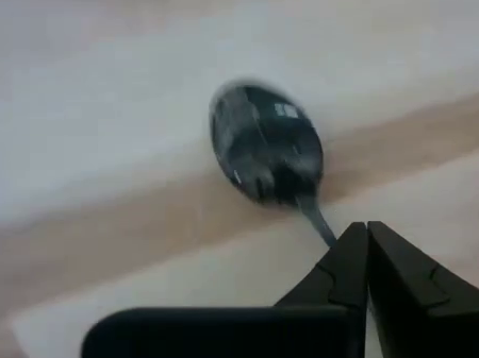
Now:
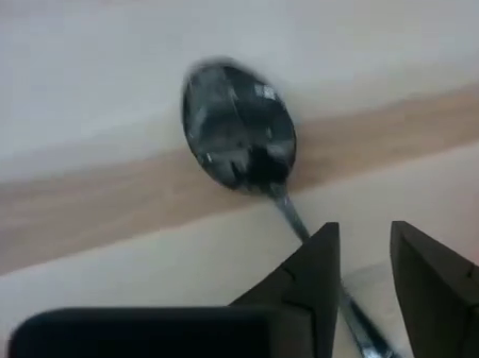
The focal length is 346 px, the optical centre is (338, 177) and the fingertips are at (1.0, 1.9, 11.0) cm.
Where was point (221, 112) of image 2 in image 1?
[246, 132]
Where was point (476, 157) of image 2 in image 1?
out of view
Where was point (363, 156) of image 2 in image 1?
[390, 165]
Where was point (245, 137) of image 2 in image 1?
[270, 155]
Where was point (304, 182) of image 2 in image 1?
[334, 193]
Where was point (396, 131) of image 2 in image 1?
[419, 139]
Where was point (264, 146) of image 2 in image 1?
[290, 161]
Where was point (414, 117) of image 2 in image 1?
[434, 124]
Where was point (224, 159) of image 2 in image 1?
[250, 177]
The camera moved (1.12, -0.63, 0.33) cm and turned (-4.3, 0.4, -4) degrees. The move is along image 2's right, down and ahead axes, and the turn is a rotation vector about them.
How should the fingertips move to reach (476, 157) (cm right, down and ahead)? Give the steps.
Match in image 1: out of view, so can't triangulate
Depth ≈ 16.4 cm
Right of the camera = (x - centre x) · depth / focal length = (476 - 338) · 16.4 / 346 = 6.5 cm
Down from the camera = (y - centre y) · depth / focal length = (157 - 177) · 16.4 / 346 = -0.9 cm
From the fingertips = (right, down, depth) - fingertips = (6.5, -0.9, 16.4) - (1.0, 1.9, 11.0) = (5.5, -2.8, 5.4) cm
If I closed now, would that point be between the fingertips? no
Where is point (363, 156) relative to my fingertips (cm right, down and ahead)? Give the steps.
Match in image 1: (390, 165)
Lens distortion: small
Without the rotation = (390, 165) rotated by (4.3, -0.4, 4) degrees = (389, 143)
Parallax in x = 389 - 363 = 26 px
Pixels from centre = 389 - 338 = 51 px
Depth = (focal length · move right - pixels from centre · move ahead) / parallax = (346 · 1.12 - 51 · 0.33) / 26 = (387.52 - 16.83) / 26 = 370.69 / 26 = 14.3 cm
Right of the camera = (x - centre x) · depth / focal length = (363 - 338) · 14.3 / 346 = 1.0 cm
Down from the camera = (y - centre y) · depth / focal length = (156 - 177) · 14.3 / 346 = -0.9 cm
From the fingertips = (right, down, depth) - fingertips = (1.0, -0.9, 14.3) - (1.0, 1.9, 11.0) = (0.0, -2.8, 3.3) cm
If I closed now, would that point be between the fingertips? no
